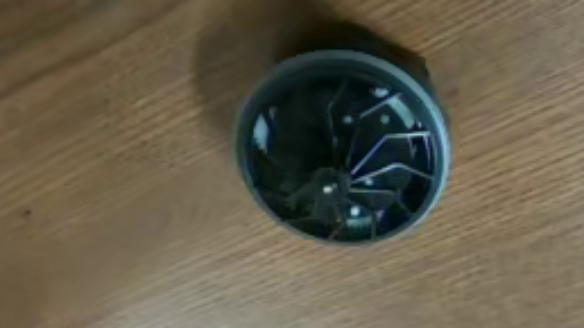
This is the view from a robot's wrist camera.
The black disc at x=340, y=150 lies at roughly 0.17 m from the camera.
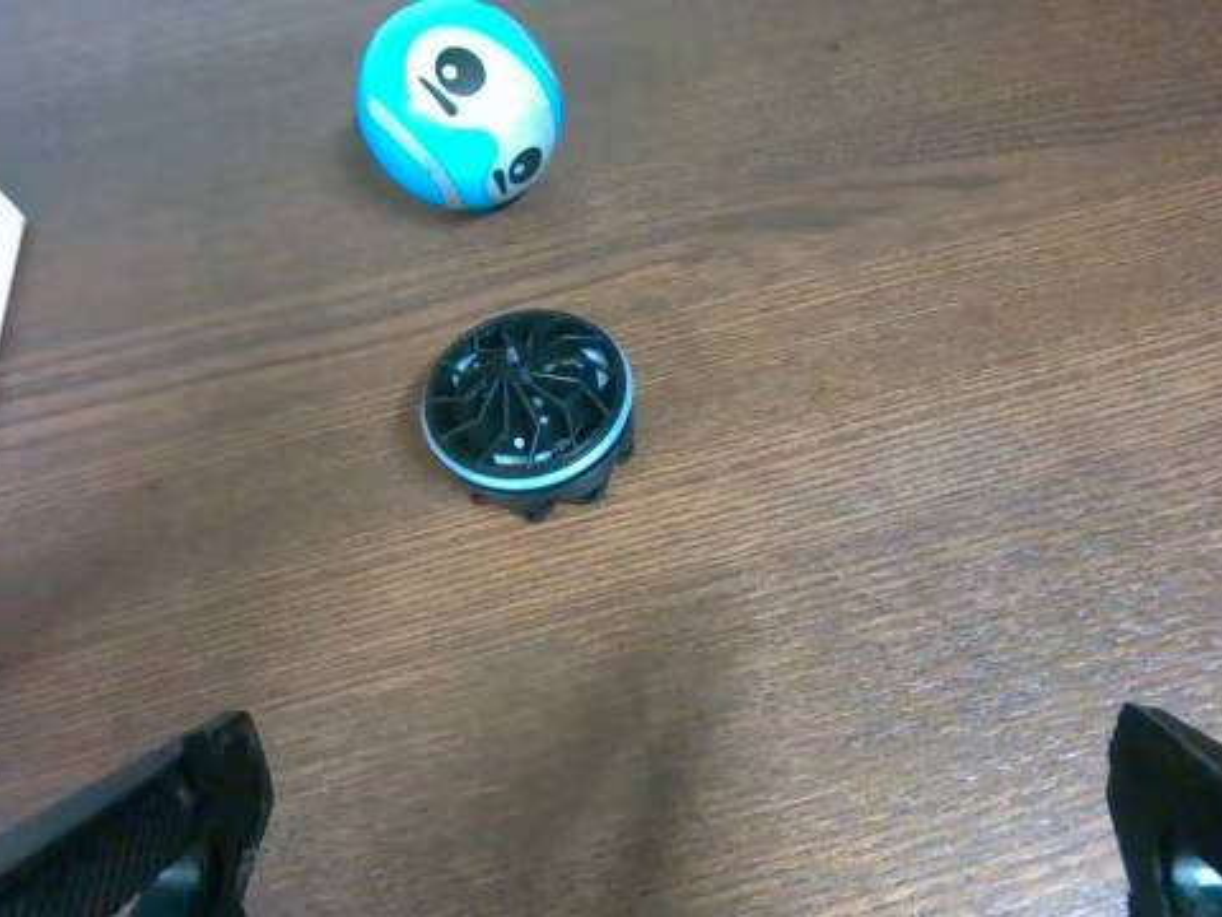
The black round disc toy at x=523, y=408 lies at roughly 0.20 m from the camera.
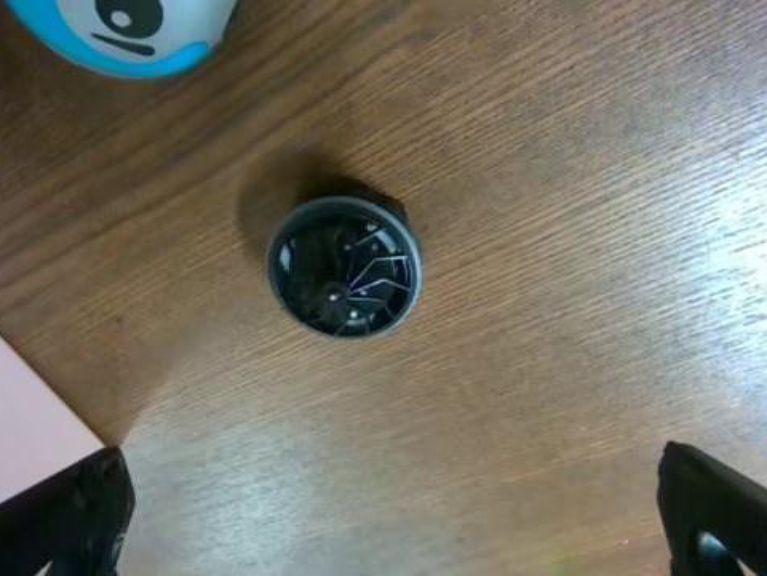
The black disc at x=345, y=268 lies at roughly 0.17 m from the camera.
